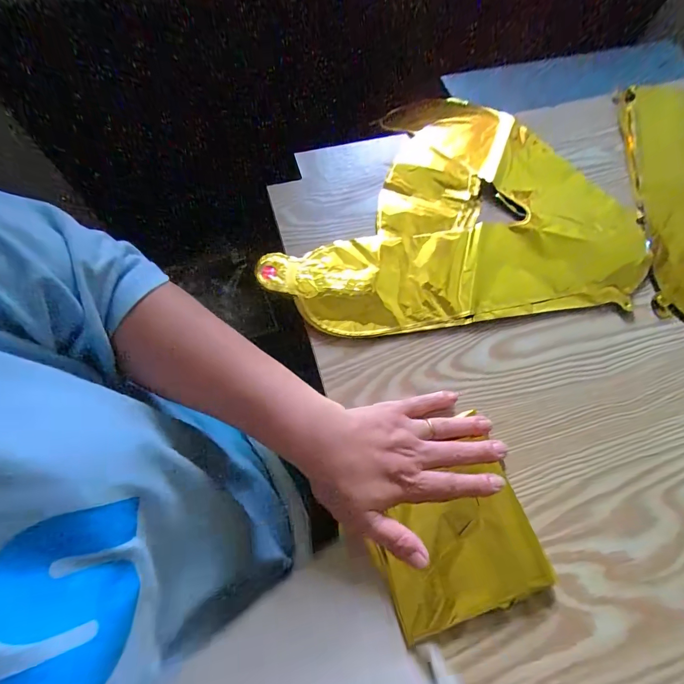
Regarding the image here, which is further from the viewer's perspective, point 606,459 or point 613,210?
point 613,210

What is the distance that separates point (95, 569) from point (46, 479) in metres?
0.048

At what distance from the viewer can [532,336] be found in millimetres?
368

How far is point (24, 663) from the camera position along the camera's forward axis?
0.453 ft

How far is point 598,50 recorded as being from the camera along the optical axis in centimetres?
58.3

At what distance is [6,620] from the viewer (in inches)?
5.48

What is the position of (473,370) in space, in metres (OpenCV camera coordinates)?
(0.124, 0.027, 0.350)

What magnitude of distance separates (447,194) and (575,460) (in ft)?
0.983

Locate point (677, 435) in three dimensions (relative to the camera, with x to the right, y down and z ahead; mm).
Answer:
(304, 85, 337)

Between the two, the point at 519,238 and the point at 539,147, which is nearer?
the point at 519,238

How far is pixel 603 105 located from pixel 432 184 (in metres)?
0.286

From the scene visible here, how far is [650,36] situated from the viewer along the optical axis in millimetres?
566

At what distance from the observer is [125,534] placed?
0.609ft

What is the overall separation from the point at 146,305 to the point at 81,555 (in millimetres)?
157

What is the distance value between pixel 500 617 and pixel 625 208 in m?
0.450

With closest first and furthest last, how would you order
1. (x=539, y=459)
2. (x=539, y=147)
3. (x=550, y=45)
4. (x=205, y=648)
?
(x=205, y=648)
(x=539, y=459)
(x=539, y=147)
(x=550, y=45)

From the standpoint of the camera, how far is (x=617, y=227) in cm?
41.9

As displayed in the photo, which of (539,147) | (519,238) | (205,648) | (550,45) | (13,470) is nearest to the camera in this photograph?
(13,470)

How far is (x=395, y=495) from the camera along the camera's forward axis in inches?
10.75

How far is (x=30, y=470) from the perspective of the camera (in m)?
0.155

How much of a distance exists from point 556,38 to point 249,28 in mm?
600

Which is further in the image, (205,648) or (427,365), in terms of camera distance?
(427,365)

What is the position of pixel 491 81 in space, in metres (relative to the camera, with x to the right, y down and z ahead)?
(0.240, -0.418, 0.595)
